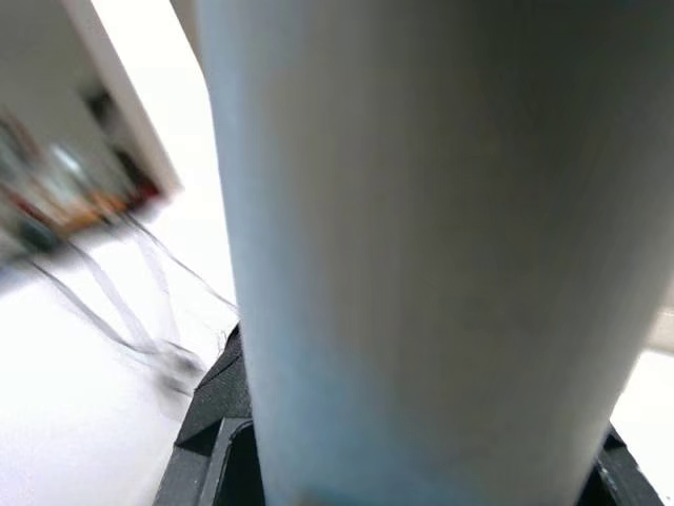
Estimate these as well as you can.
Question: What is the depth value of pixel <442, 100>?
Answer: The camera is separated from pixel <442, 100> by 3.8 cm.

Question: Depth to pixel <181, 438>, please.
Answer: The camera depth at pixel <181, 438> is 6.4 cm.

Question: Taking 4 cm as the threshold, is pixel <595, 484> beyond it from the camera?
Answer: Yes

